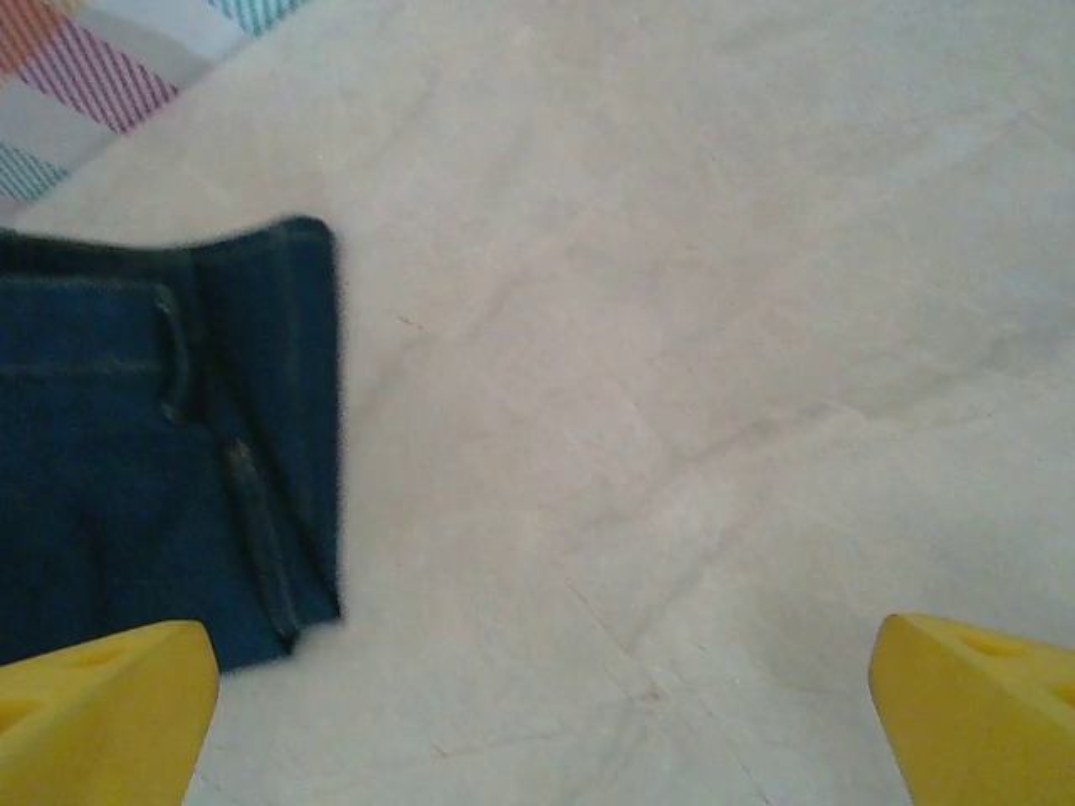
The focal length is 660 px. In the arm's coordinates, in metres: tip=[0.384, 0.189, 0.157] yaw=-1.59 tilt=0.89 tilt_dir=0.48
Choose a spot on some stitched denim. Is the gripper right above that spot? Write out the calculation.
Stitched denim: pixel (170, 398)
Spot straight below the gripper: (770, 622)
Error right in the image ≈ -0.297 m
Error up in the image ≈ 0.116 m
Image right, in the arm's axes = (cos(yaw), sin(yaw)) = (cos(-1.59), sin(-1.59)) = (-0.019, -1.000)
Image up, in the arm's axes = (-sin(yaw), cos(yaw)) = (1.000, -0.019)
Move = error right · image right + error up · image up = -0.297 · (-0.019, -1.000) + 0.116 · (1.000, -0.019) = (0.122, 0.295) m
Goal = tip + move = (0.384, 0.189) + (0.122, 0.295) = (0.506, 0.484) m
Length of the move = √(0.122² + 0.295²) = 0.319 m
Lined up (within 0.02 m)? 0.319 ≥ 0.02, so no
